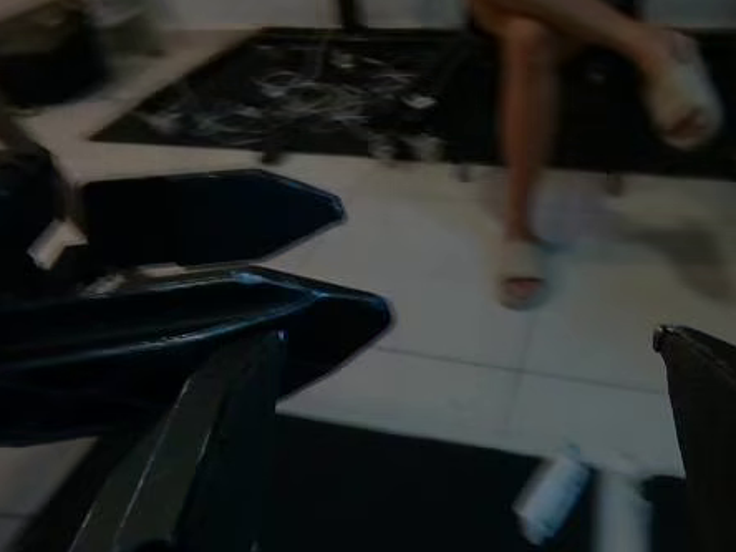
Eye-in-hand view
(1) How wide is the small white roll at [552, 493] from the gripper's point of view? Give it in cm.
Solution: For the small white roll at [552, 493], the width is 7.2 cm.
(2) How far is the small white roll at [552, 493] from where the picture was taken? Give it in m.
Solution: The z-distance from the camera to the small white roll at [552, 493] is 0.952 m.
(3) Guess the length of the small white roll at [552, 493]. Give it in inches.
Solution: Taking its longest dimension, the small white roll at [552, 493] measures about 5.7 in.
